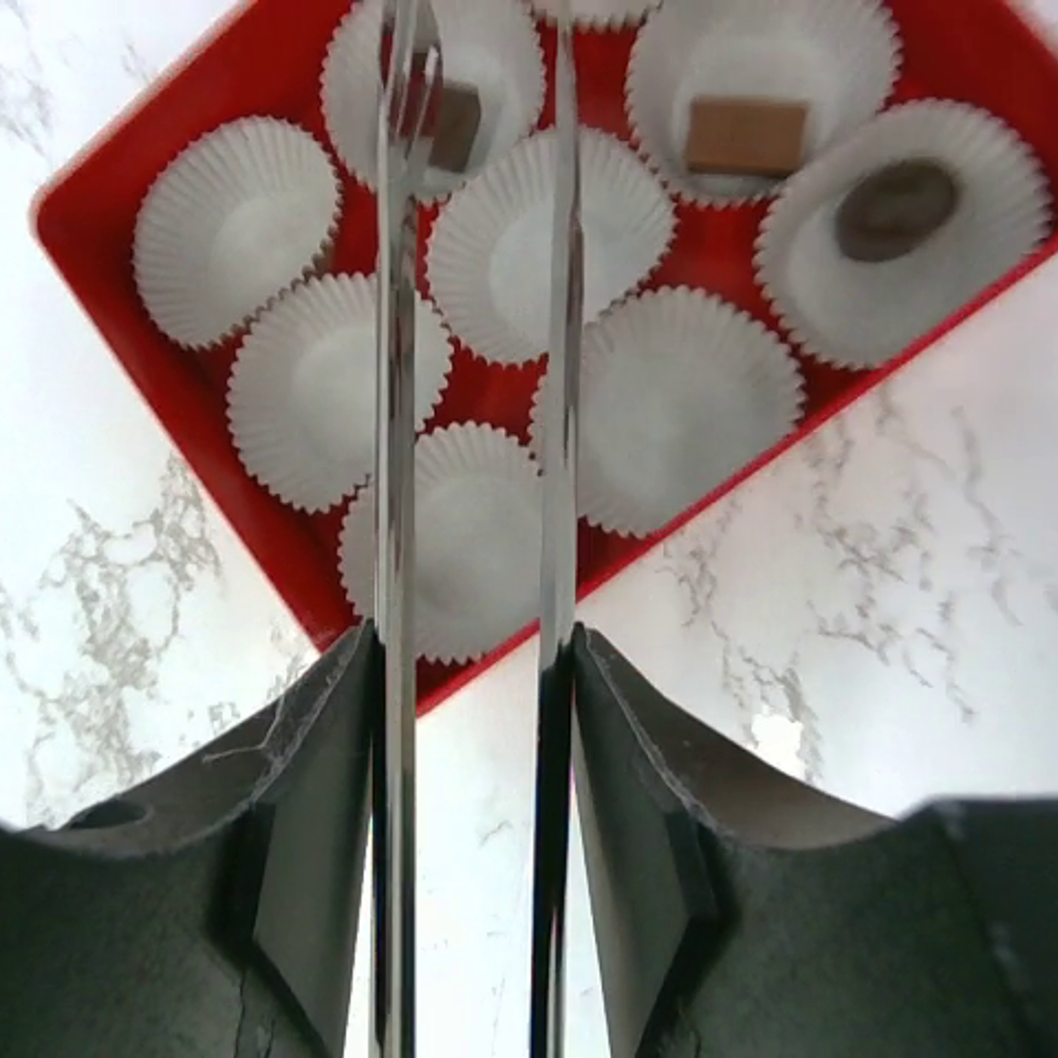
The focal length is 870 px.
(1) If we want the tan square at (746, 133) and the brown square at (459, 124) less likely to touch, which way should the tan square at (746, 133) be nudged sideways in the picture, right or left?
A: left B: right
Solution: B
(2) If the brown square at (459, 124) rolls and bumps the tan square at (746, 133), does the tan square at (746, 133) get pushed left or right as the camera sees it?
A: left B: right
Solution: B
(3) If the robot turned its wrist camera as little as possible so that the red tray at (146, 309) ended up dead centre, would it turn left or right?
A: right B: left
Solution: B
